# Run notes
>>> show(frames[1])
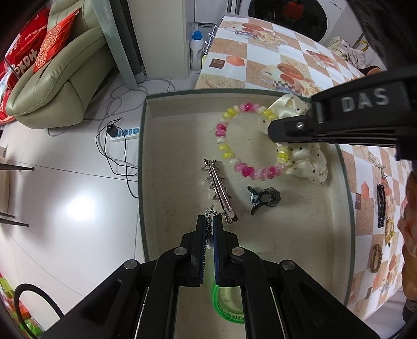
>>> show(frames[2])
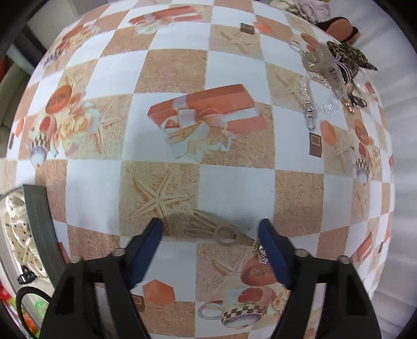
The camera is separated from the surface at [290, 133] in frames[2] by 141 mm.
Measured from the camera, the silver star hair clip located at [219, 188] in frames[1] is 145 mm away.
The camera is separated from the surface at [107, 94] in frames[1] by 817 mm.
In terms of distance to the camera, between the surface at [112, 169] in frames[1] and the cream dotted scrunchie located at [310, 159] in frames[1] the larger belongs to the surface at [112, 169] in frames[1].
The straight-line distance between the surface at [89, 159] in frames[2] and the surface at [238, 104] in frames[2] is 146 mm.
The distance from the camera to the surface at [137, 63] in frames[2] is 125 mm.
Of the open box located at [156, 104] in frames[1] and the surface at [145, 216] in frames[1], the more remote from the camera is the open box located at [156, 104] in frames[1].
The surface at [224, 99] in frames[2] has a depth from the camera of 134 mm.
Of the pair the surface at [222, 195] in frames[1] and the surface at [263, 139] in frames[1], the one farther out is the surface at [263, 139] in frames[1].
